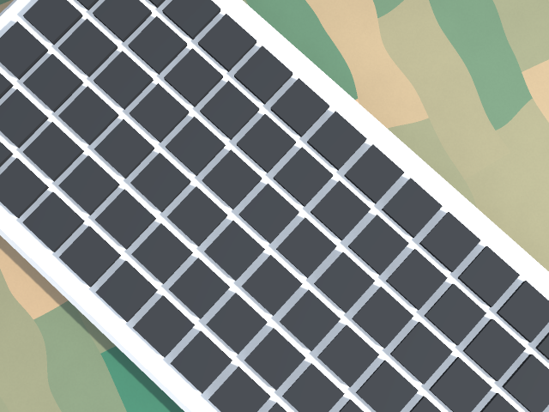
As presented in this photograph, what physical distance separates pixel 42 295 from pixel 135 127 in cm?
7.5

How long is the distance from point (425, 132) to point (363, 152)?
0.032 metres

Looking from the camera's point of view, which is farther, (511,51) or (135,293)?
(511,51)

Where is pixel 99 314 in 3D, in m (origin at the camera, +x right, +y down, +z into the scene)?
(-0.065, 0.040, 0.314)

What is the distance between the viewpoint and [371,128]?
325 mm

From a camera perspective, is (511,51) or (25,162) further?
(511,51)

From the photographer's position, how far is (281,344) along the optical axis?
1.017 ft

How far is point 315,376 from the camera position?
12.14 inches

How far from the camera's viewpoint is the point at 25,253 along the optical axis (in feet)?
1.042

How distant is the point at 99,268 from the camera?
1.029 feet

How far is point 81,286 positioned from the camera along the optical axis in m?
0.316

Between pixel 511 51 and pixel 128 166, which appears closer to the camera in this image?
pixel 128 166

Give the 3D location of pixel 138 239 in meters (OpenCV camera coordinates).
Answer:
(-0.051, 0.013, 0.318)

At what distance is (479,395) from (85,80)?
0.189 m

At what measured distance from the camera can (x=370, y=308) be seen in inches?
12.29

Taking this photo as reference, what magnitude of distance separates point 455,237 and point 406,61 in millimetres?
77

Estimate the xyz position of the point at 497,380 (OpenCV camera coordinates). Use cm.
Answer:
(8.1, 6.3, 30.9)

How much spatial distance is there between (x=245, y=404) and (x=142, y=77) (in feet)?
0.421

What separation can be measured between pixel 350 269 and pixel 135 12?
0.129 metres

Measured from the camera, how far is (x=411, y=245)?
0.319m

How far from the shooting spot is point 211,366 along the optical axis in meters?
0.309
